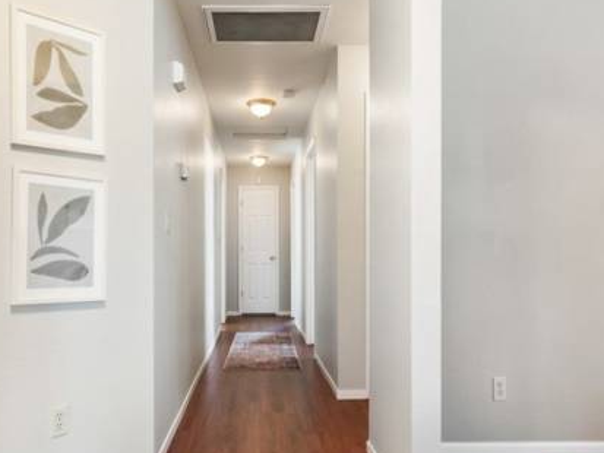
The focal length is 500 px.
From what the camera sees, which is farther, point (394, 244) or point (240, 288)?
point (240, 288)

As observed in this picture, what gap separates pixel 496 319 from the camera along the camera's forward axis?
2.65 meters

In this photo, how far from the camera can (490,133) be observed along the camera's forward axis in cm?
270

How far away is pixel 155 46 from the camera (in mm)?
2533

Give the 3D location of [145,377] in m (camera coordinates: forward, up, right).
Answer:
(2.26, -0.71, -0.74)

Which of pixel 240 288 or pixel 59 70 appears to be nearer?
pixel 59 70

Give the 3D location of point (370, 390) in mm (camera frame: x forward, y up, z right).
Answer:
(2638, -870, 349)

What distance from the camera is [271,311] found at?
849 centimetres

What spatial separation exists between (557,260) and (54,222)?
243 cm

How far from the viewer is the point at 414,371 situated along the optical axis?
6.30 feet

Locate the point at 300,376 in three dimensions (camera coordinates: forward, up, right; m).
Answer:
(4.31, -1.31, -0.03)

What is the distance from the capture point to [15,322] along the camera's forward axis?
1832mm

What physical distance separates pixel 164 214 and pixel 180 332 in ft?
2.81

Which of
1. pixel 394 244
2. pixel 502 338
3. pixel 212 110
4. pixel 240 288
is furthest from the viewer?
pixel 240 288

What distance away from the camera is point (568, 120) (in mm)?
2747

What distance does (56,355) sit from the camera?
195 cm

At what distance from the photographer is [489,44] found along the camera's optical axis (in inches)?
108

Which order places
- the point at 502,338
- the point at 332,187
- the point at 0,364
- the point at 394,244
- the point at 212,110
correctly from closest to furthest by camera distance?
1. the point at 0,364
2. the point at 394,244
3. the point at 502,338
4. the point at 332,187
5. the point at 212,110

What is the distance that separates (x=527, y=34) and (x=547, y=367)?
5.65 feet

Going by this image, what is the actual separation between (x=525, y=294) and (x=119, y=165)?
2113mm

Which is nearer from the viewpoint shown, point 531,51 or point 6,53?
point 6,53

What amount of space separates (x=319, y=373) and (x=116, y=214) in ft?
9.15

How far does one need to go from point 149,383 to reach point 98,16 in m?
1.67
